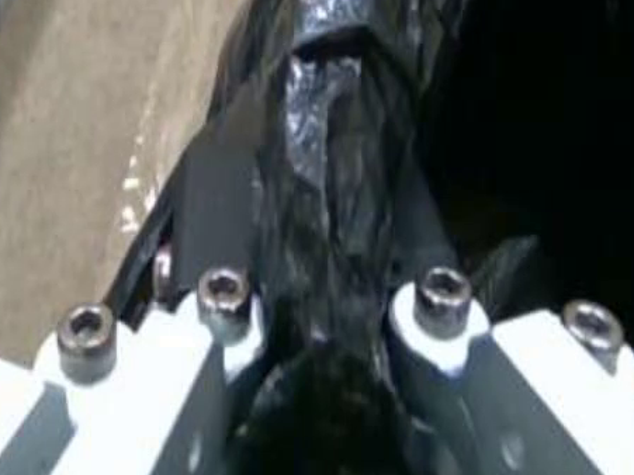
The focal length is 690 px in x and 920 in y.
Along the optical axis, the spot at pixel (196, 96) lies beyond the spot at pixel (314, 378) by 18.8 inches.
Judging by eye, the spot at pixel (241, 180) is 4.3 inches from the camera.
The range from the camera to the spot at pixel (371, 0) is 4.4 inches.
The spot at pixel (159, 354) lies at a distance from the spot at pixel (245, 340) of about 0.6 inches.
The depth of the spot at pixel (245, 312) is 3.8 inches.
